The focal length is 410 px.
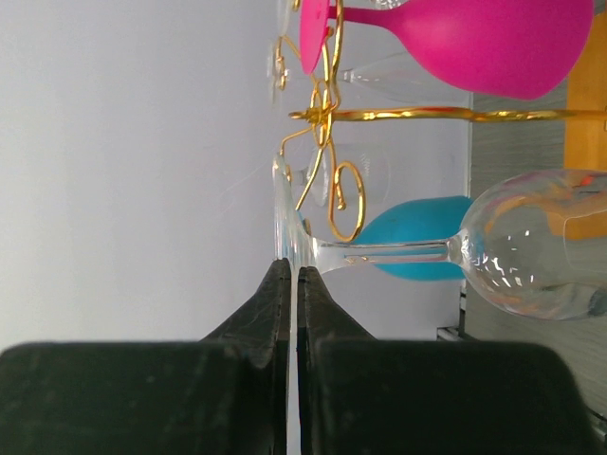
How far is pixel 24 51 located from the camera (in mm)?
569

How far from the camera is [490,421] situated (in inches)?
1.20

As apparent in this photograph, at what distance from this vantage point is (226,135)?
2.127ft

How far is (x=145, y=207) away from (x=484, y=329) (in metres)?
0.563

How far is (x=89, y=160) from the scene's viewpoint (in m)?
0.606

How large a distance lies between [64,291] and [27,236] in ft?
0.316

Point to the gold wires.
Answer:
(327,142)

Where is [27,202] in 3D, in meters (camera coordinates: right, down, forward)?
(-0.402, -0.037, 0.593)

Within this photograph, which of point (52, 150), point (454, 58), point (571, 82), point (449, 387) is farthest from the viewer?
point (52, 150)

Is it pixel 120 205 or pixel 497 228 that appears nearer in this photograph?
pixel 497 228

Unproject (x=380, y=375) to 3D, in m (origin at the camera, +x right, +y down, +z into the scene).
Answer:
(0.006, 0.012, 0.033)

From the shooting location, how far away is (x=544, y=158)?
0.513 m

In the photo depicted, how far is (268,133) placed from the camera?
0.663 meters

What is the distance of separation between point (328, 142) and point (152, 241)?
1.331 ft

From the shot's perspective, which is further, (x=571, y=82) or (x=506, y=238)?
(x=571, y=82)

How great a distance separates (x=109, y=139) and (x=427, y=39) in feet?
1.668

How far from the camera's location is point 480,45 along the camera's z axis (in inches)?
9.77

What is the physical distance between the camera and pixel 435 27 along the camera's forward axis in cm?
25.2
